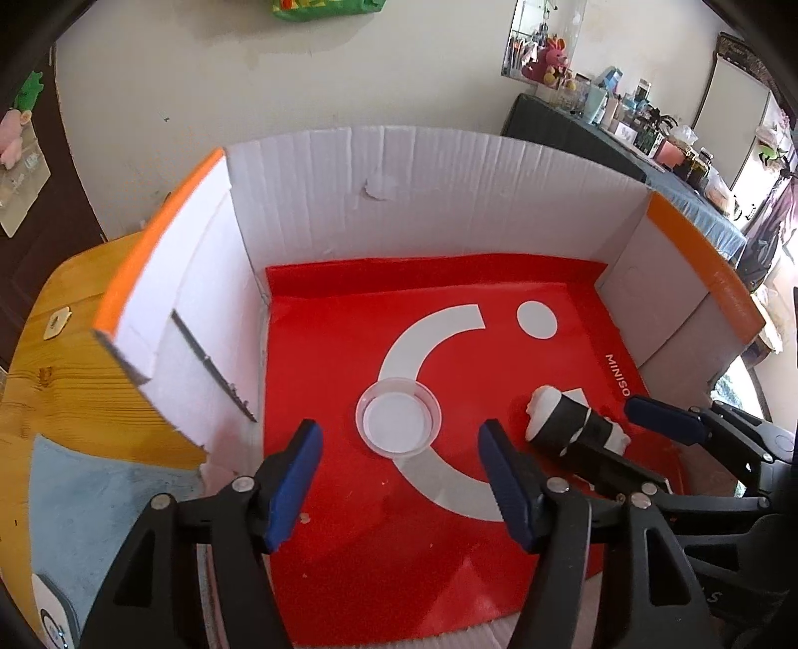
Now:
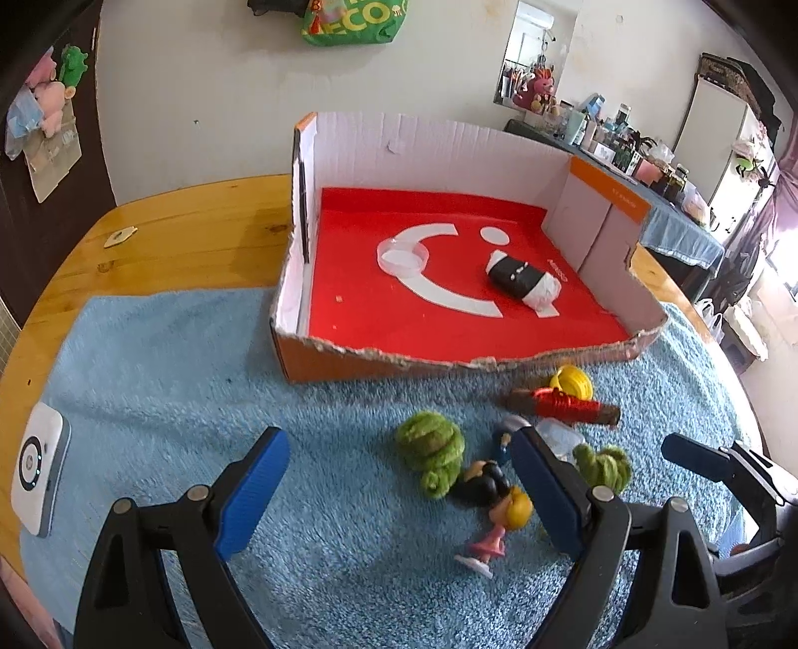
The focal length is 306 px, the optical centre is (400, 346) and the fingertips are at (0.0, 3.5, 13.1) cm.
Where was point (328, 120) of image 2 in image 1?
[249, 159]
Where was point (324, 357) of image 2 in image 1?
out of view
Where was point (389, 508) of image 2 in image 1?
out of view
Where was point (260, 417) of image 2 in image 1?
out of view
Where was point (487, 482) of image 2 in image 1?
out of view
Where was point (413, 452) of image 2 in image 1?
out of view
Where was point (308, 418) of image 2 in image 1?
out of view
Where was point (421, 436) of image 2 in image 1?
out of view
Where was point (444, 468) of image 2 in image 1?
out of view
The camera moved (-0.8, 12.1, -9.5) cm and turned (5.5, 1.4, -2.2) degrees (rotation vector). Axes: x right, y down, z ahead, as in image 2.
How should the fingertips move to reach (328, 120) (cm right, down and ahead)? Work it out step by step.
Match in image 1: (249, 159)
Lens distortion: significant, but it mostly cancels in the depth
Without the rotation = (249, 159) rotated by (-5.5, -1.4, 2.2) degrees = (254, 190)
Disparity in x = 254 - 328 = -74 px
Pixels from centre = 254 - 400 = -146 px
Depth = (focal length * move right - pixels from centre * move ahead) / disparity = (306 * (-0.8) - (-146) * (-9.5)) / (-74) = (-244.8 - 1387) / (-74) = -1631.8 / (-74) = 22.1 cm
Right of the camera: about -6.6 cm
Down from the camera: about -20.9 cm
Offset = (right, down, depth) - fingertips = (-6.6, -20.9, 22.1) - (0.0, 3.5, 13.1) = (-6.6, -24.4, 9.0) cm
Between the fingers? no
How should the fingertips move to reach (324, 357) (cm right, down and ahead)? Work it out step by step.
Match in image 1: out of view, so can't triangulate
Estimated depth: about 13.8 cm
Right of the camera = (x - centre x) * depth / focal length = (324 - 400) * 13.8 / 306 = -3.4 cm
Down from the camera = (y - centre y) * depth / focal length = (357 - 346) * 13.8 / 306 = 0.5 cm
Offset = (right, down, depth) - fingertips = (-3.4, 0.5, 13.8) - (0.0, 3.5, 13.1) = (-3.4, -3.0, 0.7) cm
Between the fingers? no
